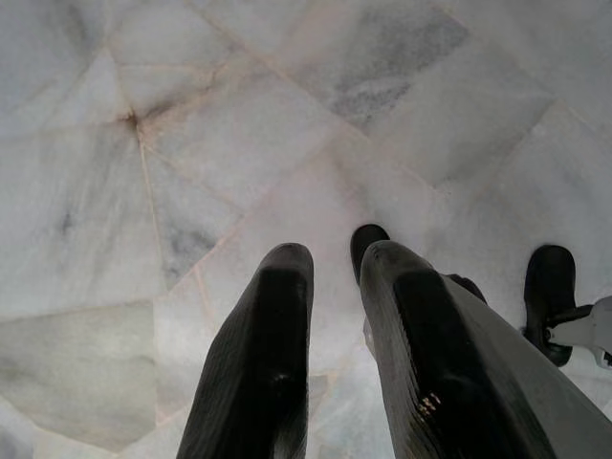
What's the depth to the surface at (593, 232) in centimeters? Around 64.3 centimeters.
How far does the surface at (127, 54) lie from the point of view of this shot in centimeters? Somewhere near 68.2 centimeters.
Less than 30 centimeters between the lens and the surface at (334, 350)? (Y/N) N
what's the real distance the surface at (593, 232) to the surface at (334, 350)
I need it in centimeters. Best guess: 47.5 centimeters.
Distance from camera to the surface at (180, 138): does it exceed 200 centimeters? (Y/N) N
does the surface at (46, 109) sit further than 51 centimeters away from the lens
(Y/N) Y
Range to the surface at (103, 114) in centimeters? The surface at (103, 114) sits about 68.3 centimeters away.
